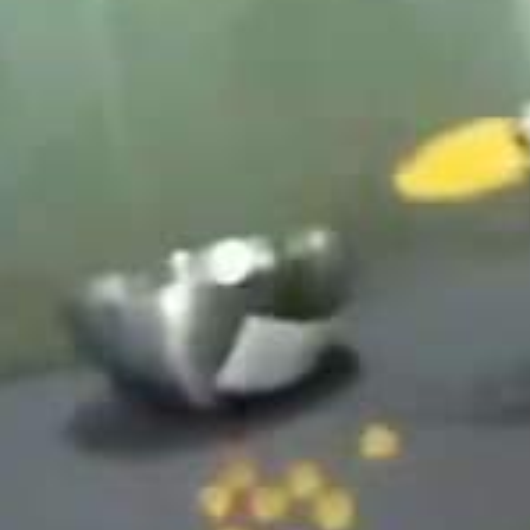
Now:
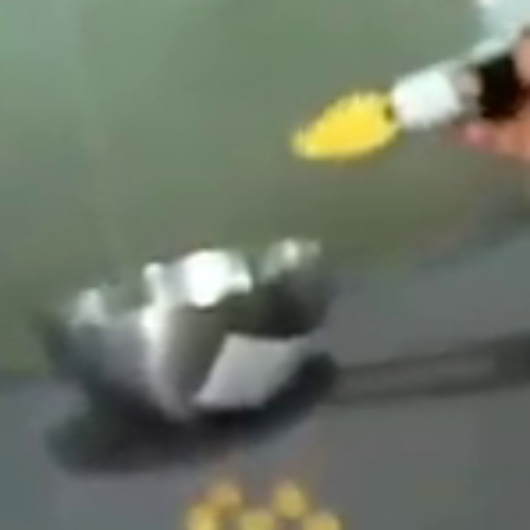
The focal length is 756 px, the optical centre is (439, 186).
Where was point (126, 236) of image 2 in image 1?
[157, 227]
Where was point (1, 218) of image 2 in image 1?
[33, 212]
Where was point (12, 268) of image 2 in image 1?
[43, 262]
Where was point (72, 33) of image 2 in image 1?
[107, 31]
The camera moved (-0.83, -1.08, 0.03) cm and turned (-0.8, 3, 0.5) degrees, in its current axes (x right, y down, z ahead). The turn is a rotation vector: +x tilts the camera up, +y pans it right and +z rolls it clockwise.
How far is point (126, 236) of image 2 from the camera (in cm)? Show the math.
Same point in image 1: (157, 227)
Lens distortion: too large to triangulate
Estimated depth ≈ 75.7 cm
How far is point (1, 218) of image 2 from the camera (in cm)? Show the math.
Same point in image 1: (33, 212)
Lens distortion: too large to triangulate
Estimated depth ≈ 67.1 cm
